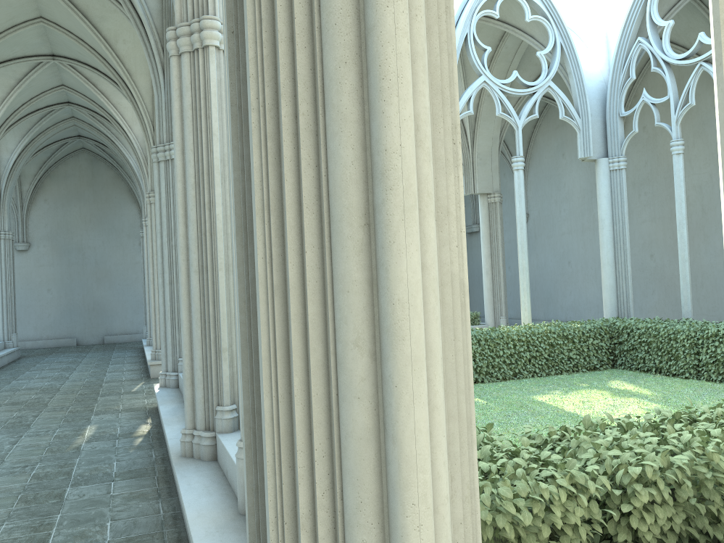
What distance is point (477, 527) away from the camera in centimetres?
210

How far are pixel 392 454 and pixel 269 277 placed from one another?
0.62 m

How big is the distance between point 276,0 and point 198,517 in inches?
126

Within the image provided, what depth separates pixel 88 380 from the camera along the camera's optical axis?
547 inches

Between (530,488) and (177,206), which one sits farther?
(177,206)

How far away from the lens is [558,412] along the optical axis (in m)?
7.93

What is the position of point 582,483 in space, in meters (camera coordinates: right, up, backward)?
(0.92, -0.89, -2.69)

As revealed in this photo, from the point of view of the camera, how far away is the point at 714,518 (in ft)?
10.3

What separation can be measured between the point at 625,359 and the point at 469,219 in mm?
15419

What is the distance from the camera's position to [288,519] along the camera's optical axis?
188 centimetres

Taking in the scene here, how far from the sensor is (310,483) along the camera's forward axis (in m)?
1.87

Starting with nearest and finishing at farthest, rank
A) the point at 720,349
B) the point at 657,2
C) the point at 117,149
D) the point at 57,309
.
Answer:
1. the point at 720,349
2. the point at 657,2
3. the point at 117,149
4. the point at 57,309

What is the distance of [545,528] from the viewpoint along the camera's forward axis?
264 centimetres

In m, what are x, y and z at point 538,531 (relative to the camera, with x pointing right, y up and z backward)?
(0.72, -1.07, -2.64)

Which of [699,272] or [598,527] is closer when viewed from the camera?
[598,527]

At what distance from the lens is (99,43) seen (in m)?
13.0

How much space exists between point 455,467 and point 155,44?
371 inches

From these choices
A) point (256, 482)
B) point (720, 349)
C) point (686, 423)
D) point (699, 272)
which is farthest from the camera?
point (699, 272)

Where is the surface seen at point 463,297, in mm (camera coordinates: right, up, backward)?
(333, -86, -2107)

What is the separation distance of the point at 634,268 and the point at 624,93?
699cm

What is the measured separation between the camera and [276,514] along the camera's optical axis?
1.90m

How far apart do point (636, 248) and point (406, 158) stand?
1786 centimetres

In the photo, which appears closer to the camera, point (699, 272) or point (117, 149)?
point (699, 272)
